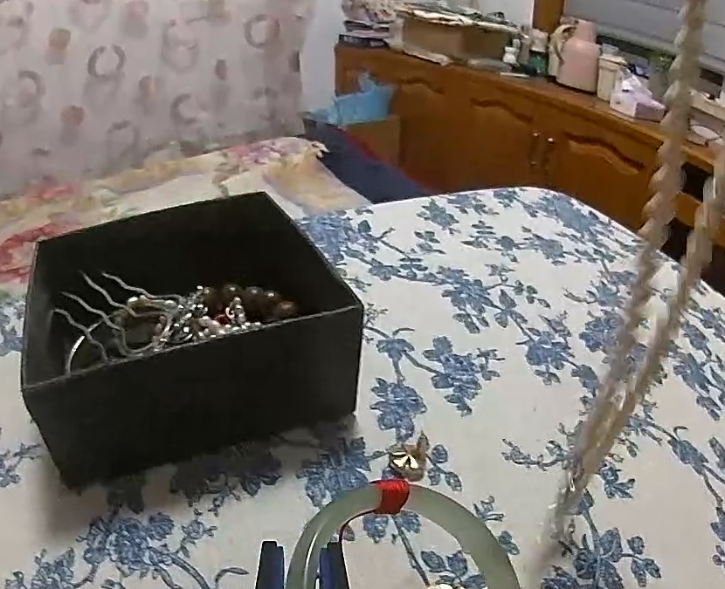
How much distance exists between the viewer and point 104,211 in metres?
1.125

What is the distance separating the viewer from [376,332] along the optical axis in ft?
0.937

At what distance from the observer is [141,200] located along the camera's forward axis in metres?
1.174

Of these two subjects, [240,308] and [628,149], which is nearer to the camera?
[240,308]

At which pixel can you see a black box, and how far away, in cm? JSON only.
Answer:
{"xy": [188, 347], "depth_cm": 17.5}

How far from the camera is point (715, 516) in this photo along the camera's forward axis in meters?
0.195

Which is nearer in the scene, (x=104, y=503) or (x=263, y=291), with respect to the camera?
(x=104, y=503)

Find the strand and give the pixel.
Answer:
(663, 191)

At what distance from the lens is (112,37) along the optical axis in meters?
1.702

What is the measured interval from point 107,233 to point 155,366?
0.124 meters

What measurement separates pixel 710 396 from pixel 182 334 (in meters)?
0.293

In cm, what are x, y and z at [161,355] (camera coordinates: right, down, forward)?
(-6.7, 1.9, 17.1)

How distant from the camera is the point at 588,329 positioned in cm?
30.9

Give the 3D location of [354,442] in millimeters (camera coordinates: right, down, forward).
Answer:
(-3, 62, 218)

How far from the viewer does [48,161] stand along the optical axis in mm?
1769

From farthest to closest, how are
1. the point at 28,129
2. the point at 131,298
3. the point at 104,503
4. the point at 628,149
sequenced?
the point at 28,129 > the point at 628,149 > the point at 131,298 > the point at 104,503

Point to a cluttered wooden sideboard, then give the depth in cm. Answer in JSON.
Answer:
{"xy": [548, 119], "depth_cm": 147.6}

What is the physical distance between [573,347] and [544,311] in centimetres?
3.6

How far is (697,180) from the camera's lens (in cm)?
118.1

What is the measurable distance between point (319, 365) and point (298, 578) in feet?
0.325

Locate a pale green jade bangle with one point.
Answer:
[505,583]
